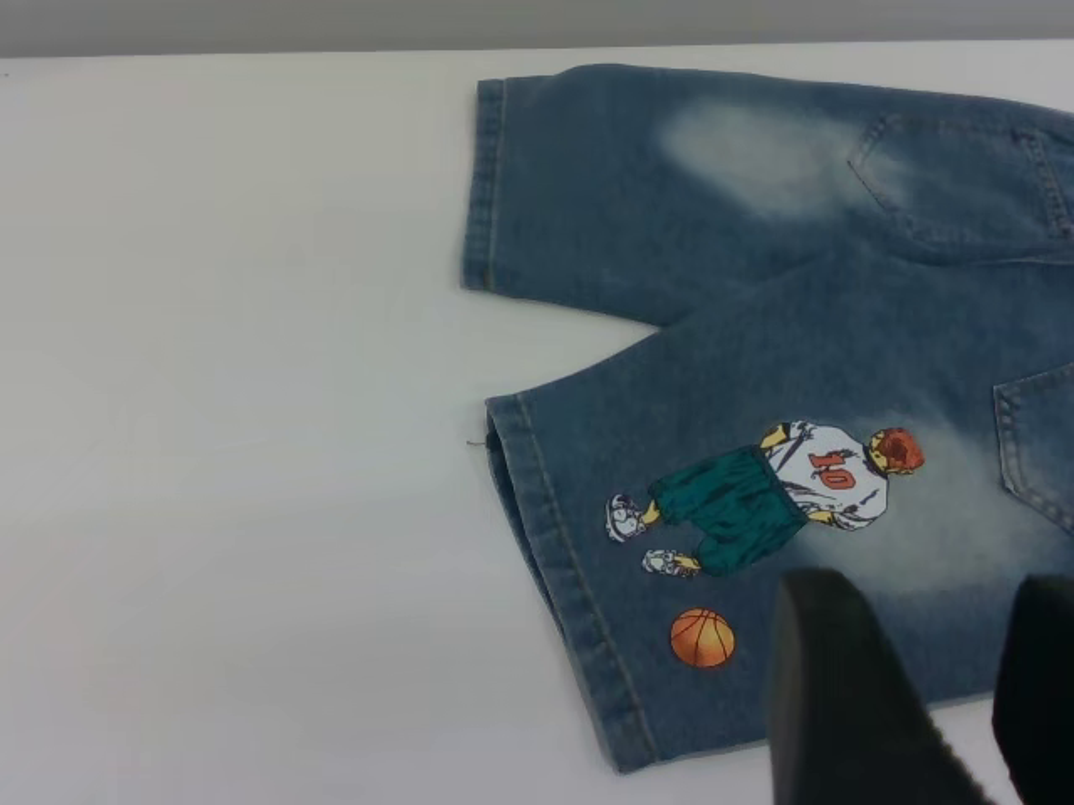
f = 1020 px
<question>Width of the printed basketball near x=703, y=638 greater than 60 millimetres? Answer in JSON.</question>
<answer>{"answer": false}</answer>
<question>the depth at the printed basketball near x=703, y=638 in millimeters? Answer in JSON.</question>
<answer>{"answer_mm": 454}</answer>
